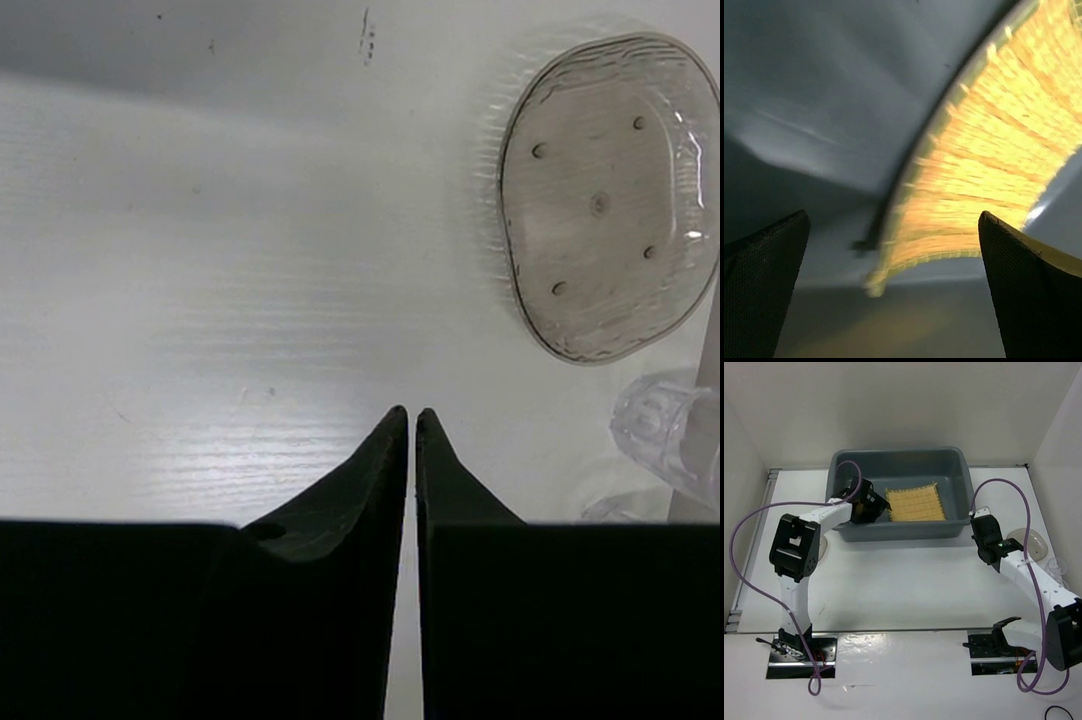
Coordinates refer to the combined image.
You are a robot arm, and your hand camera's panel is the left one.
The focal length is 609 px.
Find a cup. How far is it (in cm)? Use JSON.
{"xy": [701, 430], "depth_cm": 29.5}
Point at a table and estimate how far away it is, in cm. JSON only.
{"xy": [157, 286], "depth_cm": 20.7}
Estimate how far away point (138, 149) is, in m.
0.20
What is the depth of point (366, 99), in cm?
22.8
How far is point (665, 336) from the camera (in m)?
0.32
